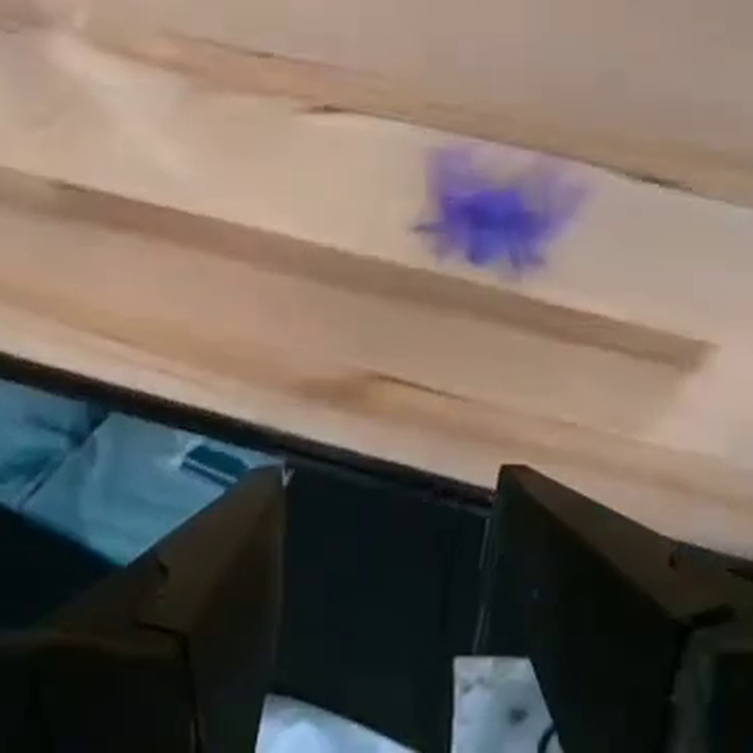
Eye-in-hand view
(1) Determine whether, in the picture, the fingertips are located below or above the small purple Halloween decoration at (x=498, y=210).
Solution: below
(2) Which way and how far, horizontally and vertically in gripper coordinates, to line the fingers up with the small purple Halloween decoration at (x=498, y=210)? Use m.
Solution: right by 0.019; up by 0.041
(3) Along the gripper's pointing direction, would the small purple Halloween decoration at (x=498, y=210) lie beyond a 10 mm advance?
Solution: yep
